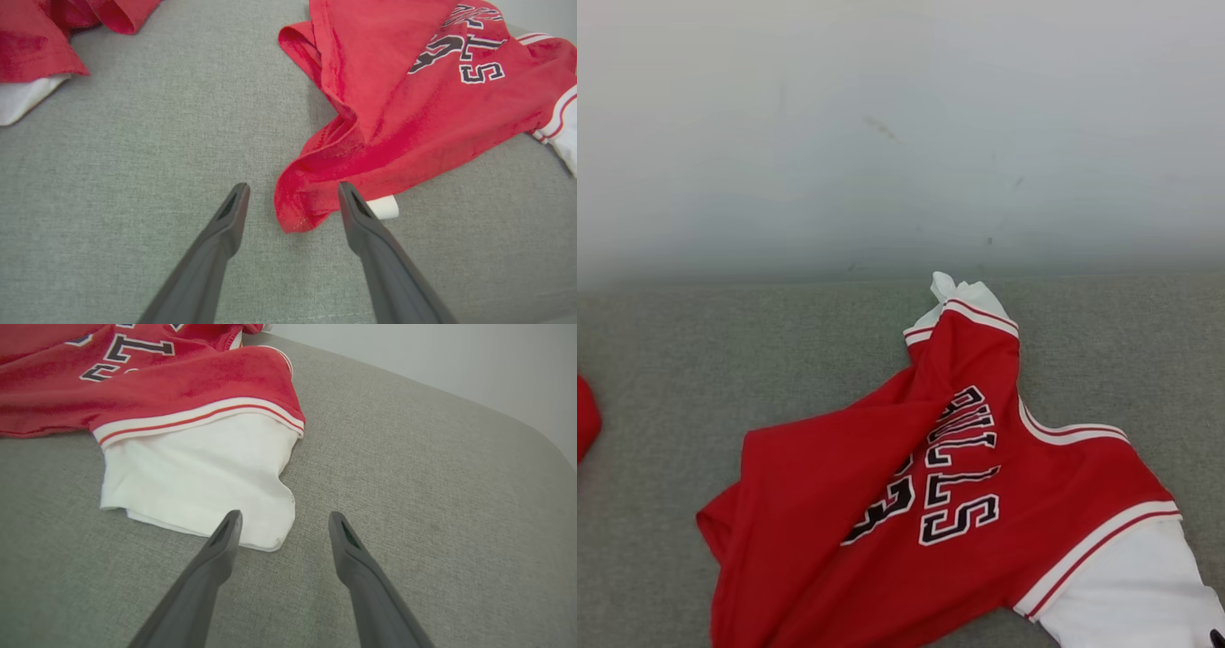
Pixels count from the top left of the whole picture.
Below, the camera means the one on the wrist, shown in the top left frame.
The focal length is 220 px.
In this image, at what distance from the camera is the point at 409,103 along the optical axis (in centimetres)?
17.5

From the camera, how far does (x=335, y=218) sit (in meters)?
0.142

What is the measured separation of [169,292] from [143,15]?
0.229 m

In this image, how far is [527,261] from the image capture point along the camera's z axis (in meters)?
0.144

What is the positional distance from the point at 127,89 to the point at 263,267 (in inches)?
6.03

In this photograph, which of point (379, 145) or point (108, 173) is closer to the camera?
point (108, 173)

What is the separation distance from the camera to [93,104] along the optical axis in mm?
149

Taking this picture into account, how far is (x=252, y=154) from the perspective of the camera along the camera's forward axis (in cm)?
14.7

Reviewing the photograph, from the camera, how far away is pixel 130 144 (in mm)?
140

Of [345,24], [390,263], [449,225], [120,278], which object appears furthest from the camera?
[345,24]

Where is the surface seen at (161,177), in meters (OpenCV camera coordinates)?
(-0.076, 0.013, 0.135)

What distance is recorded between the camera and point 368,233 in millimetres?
73

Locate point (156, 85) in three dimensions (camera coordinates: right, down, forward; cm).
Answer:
(-9.6, -5.1, 16.2)

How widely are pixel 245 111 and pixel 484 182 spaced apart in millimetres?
184

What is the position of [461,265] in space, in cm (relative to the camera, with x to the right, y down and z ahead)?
(11.0, 7.0, 13.9)

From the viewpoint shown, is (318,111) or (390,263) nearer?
(390,263)

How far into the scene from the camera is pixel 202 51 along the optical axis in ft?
0.609

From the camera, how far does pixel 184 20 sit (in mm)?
207

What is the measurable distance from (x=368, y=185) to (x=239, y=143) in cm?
8.7

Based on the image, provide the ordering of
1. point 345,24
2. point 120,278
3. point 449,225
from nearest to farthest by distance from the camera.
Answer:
point 120,278 < point 449,225 < point 345,24

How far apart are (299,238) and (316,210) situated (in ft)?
0.063

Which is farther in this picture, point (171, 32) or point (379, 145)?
point (171, 32)

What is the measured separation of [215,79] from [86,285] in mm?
148
